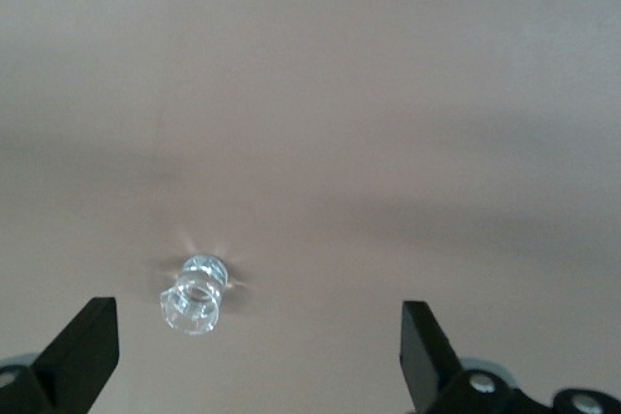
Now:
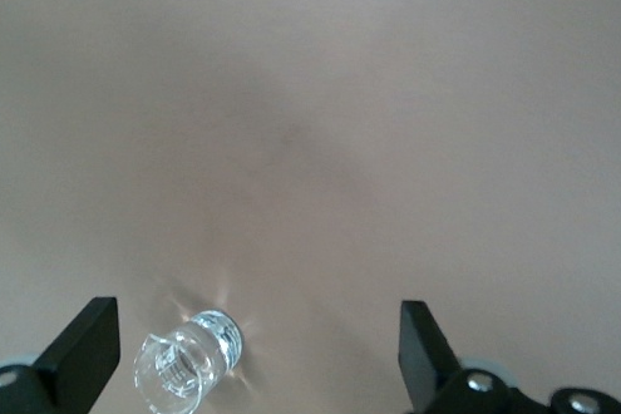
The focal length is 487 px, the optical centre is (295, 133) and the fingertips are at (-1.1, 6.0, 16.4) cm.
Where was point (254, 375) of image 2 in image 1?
[246, 277]
